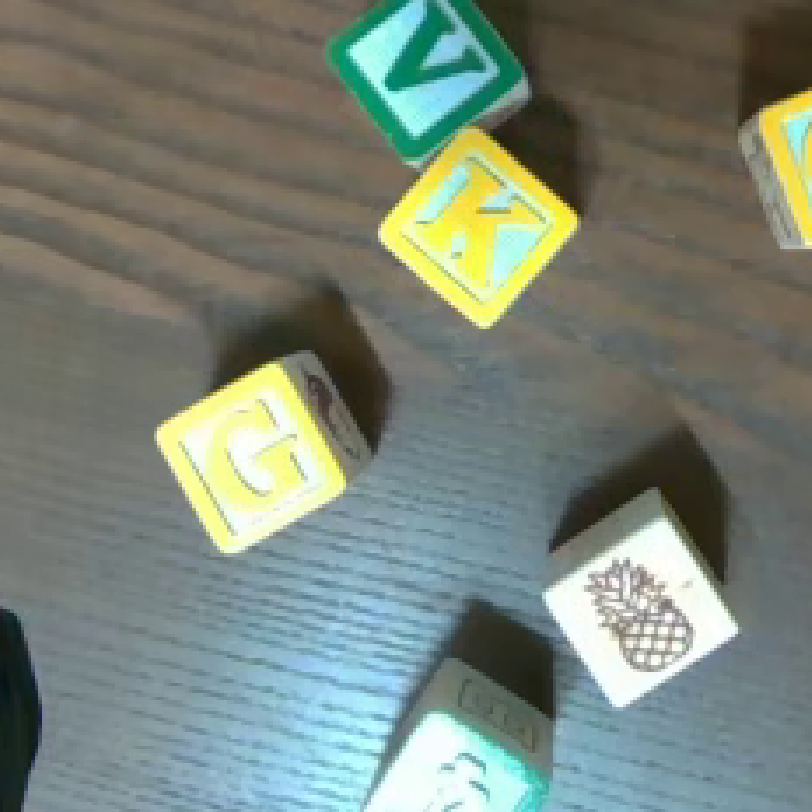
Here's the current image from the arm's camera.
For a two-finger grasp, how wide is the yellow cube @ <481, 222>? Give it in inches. 1.2
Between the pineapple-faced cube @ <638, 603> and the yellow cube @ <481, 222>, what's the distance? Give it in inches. 3.3
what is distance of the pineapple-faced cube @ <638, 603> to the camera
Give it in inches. 9.0
